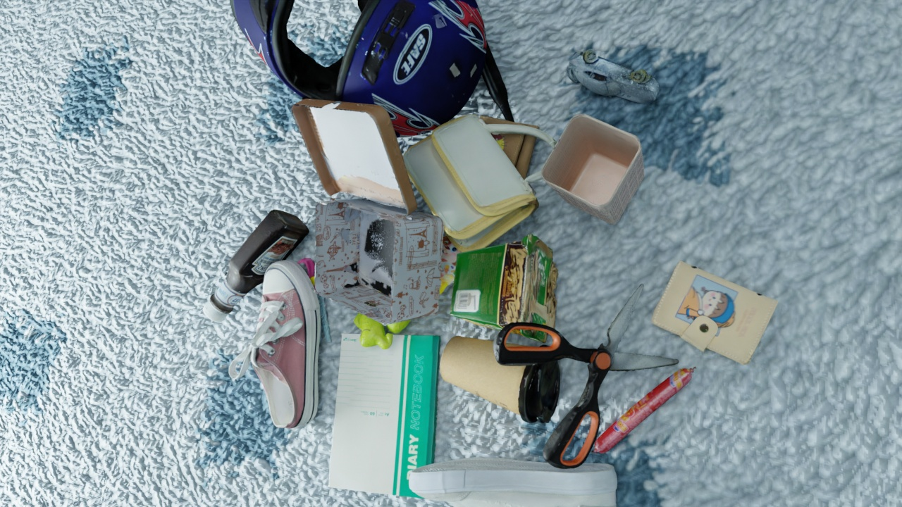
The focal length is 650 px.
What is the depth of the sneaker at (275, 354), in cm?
90.0
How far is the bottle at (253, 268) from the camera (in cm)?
95.7
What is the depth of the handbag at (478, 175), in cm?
81.1
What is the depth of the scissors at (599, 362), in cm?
72.0
